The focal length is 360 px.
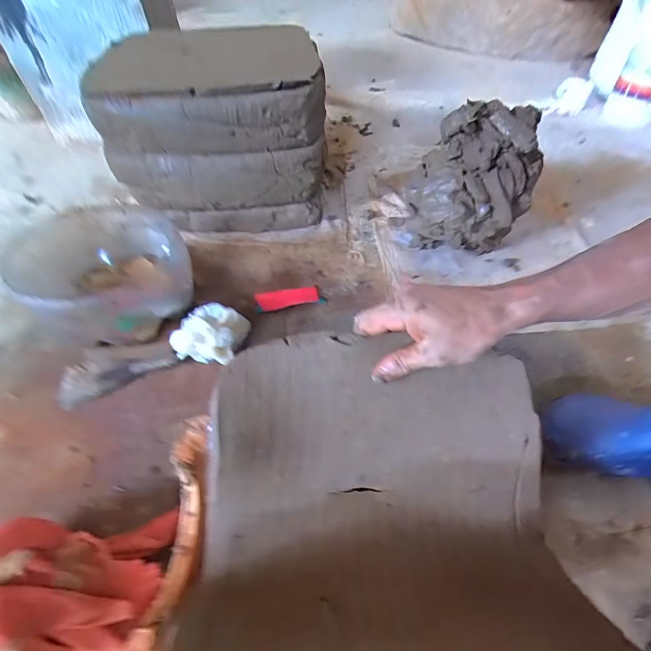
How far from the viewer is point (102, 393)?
555 mm

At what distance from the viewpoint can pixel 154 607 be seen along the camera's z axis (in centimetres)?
29.7

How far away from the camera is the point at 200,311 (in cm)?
59.6

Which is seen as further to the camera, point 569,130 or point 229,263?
point 569,130

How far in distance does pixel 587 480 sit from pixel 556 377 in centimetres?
16.7

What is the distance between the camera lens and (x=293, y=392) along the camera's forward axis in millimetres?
348

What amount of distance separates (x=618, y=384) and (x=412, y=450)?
1.378 ft

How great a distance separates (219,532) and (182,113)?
2.018 feet

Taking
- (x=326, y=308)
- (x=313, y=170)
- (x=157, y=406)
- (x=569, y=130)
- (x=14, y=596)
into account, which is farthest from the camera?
(x=569, y=130)

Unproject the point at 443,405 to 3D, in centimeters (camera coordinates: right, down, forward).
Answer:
(12.2, 8.2, 35.7)

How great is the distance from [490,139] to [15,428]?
2.698 feet

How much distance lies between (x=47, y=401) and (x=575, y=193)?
115.7 cm

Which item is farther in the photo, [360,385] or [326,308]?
[326,308]

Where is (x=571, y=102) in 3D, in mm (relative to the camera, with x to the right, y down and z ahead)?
(835, -749, 1222)

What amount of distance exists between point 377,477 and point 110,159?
723mm

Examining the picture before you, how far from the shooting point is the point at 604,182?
92.0cm

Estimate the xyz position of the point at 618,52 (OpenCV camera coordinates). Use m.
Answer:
(0.969, -0.897, 1.190)

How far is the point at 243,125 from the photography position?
63.8cm

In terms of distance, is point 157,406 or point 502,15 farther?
point 502,15

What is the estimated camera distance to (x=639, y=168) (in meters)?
0.966

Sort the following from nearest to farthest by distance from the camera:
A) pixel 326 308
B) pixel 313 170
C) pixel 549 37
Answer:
1. pixel 326 308
2. pixel 313 170
3. pixel 549 37

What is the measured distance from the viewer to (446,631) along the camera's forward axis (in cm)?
24.7

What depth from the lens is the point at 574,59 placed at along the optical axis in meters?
1.517
